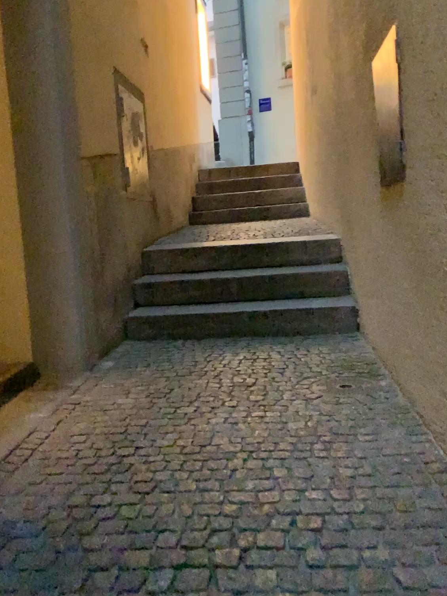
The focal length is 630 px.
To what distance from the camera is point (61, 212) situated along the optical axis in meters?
3.00

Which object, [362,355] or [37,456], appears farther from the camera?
[362,355]

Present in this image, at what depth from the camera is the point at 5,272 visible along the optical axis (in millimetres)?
3059

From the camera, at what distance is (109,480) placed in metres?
1.81

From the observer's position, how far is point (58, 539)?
149 centimetres

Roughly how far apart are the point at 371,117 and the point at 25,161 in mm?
1625

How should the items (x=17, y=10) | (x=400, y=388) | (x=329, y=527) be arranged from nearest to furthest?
(x=329, y=527) → (x=400, y=388) → (x=17, y=10)

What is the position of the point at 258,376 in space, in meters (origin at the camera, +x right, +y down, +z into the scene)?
(0.15, 0.35, 2.81)

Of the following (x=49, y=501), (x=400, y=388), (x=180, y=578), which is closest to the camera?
(x=180, y=578)

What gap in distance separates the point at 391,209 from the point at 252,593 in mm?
1714

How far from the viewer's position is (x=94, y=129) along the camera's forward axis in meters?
3.41

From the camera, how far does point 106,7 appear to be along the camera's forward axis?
368 centimetres

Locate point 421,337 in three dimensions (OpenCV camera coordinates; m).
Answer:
(0.65, 0.13, 2.09)

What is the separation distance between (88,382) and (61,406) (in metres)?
0.35

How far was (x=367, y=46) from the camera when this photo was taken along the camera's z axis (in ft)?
8.75

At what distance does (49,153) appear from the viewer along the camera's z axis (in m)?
2.97

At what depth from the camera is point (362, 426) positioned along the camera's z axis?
2.10 metres

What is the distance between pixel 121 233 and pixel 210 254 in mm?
840

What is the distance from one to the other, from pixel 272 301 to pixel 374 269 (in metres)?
0.92

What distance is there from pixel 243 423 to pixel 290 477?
471 millimetres

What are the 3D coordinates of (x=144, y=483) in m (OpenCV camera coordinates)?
(-0.22, 0.51, 1.78)

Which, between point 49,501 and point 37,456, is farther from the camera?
point 37,456

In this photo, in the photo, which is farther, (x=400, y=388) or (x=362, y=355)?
(x=362, y=355)
